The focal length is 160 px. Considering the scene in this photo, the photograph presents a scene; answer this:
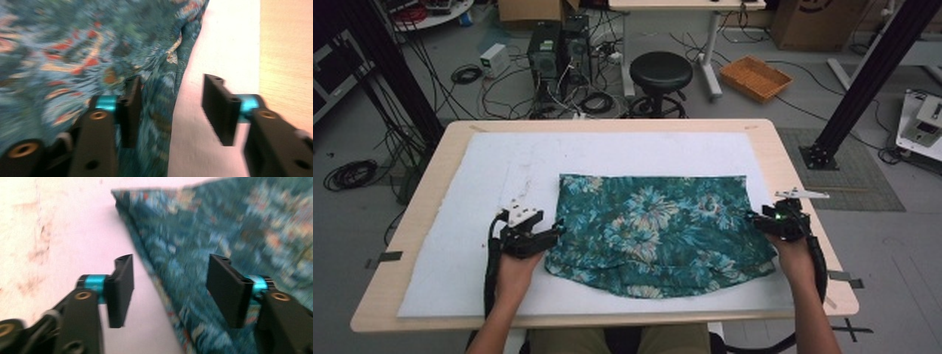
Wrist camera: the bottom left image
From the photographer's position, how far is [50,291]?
5.18 inches

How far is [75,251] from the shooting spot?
6.31 inches

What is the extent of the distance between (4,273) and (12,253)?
0.077 feet

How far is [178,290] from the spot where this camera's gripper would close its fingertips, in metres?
0.024

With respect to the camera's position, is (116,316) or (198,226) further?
(198,226)

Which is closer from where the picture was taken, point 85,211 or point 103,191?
point 85,211

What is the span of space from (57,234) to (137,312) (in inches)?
5.07

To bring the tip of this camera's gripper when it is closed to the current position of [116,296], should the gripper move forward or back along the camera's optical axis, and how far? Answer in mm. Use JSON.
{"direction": "back", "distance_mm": 38}

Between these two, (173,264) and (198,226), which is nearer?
(173,264)

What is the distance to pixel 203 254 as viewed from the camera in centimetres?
15.7

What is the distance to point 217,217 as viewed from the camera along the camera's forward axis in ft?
0.662

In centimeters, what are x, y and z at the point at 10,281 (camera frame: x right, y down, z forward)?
(-12.4, 1.3, 13.5)

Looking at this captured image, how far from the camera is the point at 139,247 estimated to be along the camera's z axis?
165mm

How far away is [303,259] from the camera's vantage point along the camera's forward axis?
0.162 metres

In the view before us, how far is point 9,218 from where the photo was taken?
188mm

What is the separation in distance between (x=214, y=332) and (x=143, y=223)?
12.2cm

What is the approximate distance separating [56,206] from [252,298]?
24.0 centimetres

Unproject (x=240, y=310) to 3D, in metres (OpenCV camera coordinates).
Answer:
(0.040, 0.021, 0.076)

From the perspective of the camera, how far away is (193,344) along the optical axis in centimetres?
10.6

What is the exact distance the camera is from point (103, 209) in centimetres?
21.0

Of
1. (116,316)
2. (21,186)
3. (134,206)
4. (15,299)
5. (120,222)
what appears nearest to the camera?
(116,316)

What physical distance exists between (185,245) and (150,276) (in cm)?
4.9

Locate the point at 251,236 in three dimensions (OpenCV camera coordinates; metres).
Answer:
(0.107, -0.033, 0.180)

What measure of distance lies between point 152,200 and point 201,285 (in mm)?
112

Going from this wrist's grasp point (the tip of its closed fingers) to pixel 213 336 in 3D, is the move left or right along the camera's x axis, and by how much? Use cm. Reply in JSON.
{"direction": "right", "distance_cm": 2.7}

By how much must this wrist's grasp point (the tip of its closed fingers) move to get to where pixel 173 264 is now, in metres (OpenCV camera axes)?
(0.005, -0.003, 0.031)

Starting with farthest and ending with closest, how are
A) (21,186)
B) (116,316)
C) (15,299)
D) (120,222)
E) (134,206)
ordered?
(21,186), (120,222), (134,206), (15,299), (116,316)
